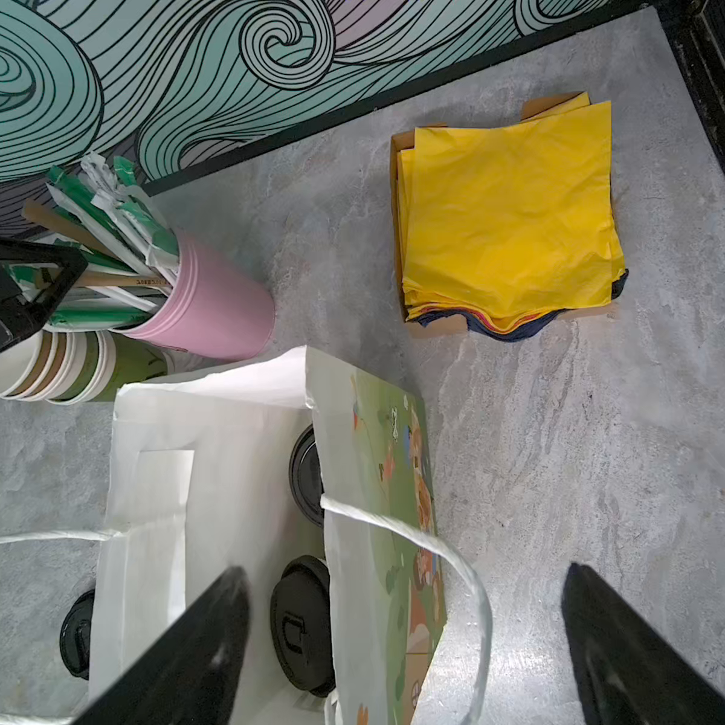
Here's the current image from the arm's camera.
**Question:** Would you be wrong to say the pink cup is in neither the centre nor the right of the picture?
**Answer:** no

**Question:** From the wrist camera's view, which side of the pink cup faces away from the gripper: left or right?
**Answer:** left

